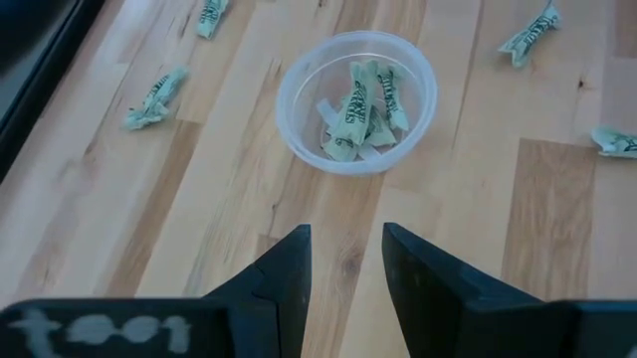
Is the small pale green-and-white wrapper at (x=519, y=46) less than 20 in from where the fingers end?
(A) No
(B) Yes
B
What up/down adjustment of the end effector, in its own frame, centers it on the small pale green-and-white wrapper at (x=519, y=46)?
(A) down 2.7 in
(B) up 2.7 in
B
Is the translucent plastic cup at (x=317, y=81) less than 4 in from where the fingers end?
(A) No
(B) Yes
A
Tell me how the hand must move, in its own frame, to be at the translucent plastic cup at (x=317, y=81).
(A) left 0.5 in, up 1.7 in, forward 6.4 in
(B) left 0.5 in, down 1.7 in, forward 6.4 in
A
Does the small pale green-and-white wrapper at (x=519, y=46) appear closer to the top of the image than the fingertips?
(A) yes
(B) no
A
